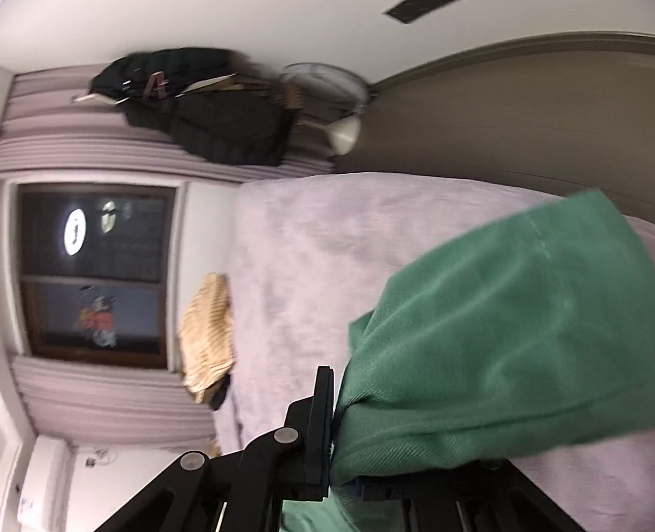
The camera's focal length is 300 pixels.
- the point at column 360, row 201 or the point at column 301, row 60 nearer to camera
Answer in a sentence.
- The point at column 360, row 201 is closest.
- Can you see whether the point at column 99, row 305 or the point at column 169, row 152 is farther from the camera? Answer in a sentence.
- It's the point at column 99, row 305.
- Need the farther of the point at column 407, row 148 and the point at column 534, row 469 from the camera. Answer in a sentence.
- I'd go with the point at column 407, row 148.
